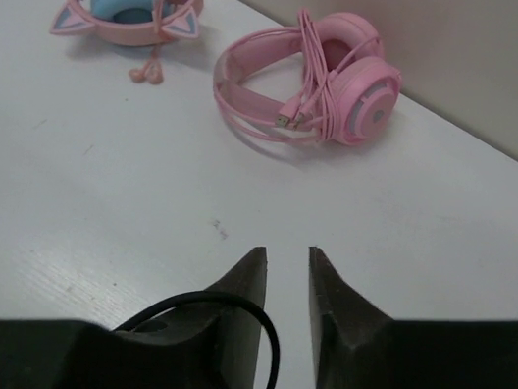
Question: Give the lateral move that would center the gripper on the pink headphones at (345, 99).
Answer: Relative to the jaws, the side-to-side position of the pink headphones at (345, 99) is 5.2 centimetres right.

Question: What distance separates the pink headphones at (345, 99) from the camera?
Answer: The pink headphones at (345, 99) is at a depth of 41.1 centimetres.

